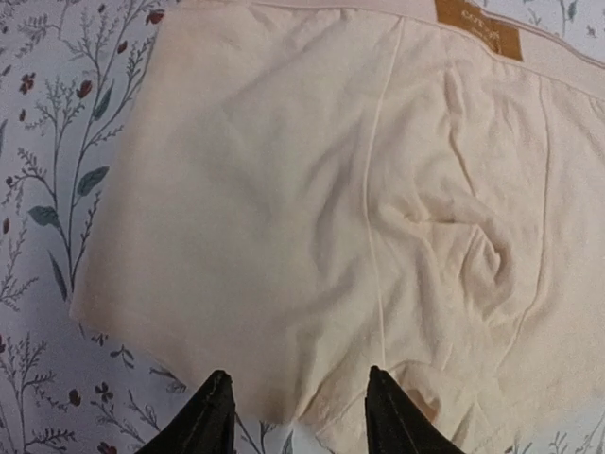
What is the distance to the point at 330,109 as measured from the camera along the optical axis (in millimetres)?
133

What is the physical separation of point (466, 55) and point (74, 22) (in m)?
0.229

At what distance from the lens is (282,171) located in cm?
13.4

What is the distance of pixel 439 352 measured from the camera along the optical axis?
12.7cm

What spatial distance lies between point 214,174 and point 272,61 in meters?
0.059

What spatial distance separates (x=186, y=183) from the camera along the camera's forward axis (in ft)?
0.446

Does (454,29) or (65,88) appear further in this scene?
(65,88)

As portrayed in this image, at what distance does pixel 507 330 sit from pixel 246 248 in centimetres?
12.9

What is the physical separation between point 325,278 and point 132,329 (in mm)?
95

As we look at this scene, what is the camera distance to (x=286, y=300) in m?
0.132

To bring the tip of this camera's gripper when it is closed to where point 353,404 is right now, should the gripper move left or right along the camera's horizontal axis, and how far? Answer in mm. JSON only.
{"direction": "right", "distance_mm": 24}

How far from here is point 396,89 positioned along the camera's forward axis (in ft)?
0.424

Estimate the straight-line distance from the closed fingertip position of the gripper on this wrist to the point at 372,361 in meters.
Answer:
0.049

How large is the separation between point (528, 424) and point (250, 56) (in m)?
0.244

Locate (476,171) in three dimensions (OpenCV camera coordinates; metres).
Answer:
(0.081, -0.023, 0.131)

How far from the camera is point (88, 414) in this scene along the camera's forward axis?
0.135m

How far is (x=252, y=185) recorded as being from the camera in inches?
5.29

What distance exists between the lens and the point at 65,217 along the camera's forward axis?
138 millimetres

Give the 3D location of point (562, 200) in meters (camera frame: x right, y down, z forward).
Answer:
(0.136, -0.012, 0.128)

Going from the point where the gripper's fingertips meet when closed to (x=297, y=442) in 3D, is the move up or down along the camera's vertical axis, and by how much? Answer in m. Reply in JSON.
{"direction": "down", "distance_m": 0.053}

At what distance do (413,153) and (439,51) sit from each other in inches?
1.97

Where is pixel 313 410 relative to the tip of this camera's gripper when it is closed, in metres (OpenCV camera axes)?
(0.006, 0.034, 0.036)

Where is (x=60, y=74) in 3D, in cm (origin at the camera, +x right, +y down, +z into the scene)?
(-14.3, -8.9, 14.2)
